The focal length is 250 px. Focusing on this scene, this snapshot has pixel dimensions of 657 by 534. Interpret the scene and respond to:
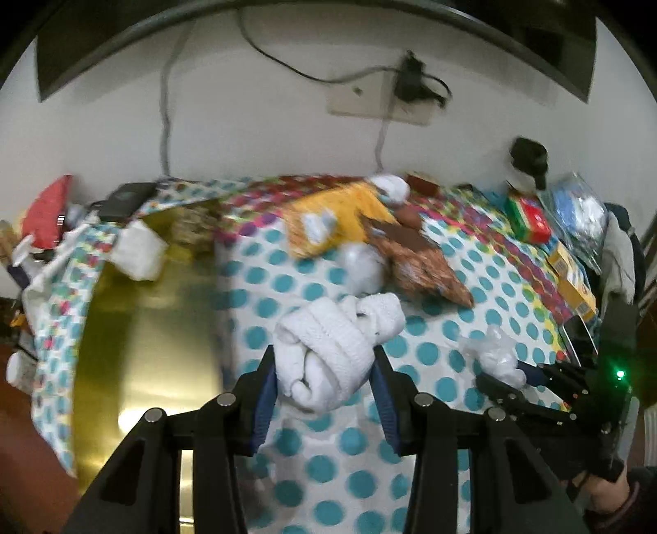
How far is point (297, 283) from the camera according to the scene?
10.71 inches

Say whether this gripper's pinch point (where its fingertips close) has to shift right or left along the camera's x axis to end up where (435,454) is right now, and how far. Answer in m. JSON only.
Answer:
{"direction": "right", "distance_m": 0.029}

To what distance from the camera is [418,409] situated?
0.229ft

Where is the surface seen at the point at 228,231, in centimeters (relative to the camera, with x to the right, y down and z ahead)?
(-13.0, -7.1, 32.1)

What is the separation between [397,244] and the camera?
0.741ft

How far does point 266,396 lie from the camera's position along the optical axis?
0.280 ft

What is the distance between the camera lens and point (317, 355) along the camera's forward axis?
0.348ft

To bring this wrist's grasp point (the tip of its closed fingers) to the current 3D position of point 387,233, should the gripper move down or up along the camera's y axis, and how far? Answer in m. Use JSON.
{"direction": "up", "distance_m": 0.084}

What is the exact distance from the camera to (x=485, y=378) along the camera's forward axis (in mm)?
184

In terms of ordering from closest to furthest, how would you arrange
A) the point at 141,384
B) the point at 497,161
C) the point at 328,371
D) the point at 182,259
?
the point at 328,371 → the point at 141,384 → the point at 182,259 → the point at 497,161

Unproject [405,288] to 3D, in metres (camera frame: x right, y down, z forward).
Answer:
(0.068, 0.004, 0.205)

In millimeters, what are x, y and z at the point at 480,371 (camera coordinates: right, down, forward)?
(158, 90, 209)

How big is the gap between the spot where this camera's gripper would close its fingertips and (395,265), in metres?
0.12

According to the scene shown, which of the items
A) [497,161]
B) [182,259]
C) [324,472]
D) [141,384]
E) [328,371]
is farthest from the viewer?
[497,161]

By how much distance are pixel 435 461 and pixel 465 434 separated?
21 mm

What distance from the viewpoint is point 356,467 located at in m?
0.16

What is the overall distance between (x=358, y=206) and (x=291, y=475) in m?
0.28

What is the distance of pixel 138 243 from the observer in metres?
0.23

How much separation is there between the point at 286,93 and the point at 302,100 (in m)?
0.03

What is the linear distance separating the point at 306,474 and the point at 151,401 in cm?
15.3

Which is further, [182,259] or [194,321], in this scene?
[182,259]

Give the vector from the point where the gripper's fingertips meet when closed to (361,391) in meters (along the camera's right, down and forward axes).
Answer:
(0.032, 0.058, 0.071)

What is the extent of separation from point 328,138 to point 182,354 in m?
0.38

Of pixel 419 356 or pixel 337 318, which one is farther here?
pixel 419 356

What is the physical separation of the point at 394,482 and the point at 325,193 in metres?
0.33

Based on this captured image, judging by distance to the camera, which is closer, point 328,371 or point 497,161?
point 328,371

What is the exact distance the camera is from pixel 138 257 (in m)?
0.23
